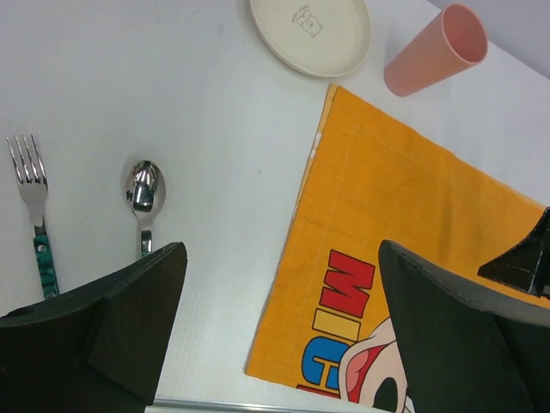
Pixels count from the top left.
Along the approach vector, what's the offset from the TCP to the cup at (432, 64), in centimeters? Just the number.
37.0
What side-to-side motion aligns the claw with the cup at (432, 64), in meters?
0.209 to the right
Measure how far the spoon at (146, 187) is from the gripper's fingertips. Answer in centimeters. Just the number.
25.6
